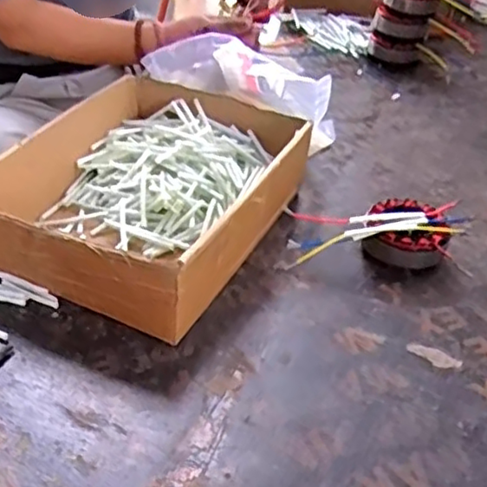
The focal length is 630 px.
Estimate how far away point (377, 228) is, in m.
0.646
